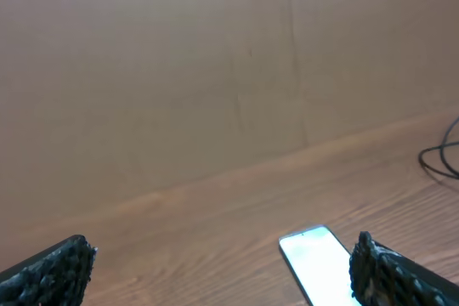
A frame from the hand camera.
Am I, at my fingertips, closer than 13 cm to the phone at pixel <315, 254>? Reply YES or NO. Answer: NO
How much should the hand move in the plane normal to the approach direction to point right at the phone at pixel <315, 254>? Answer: right by 11.9 cm, down by 20.5 cm
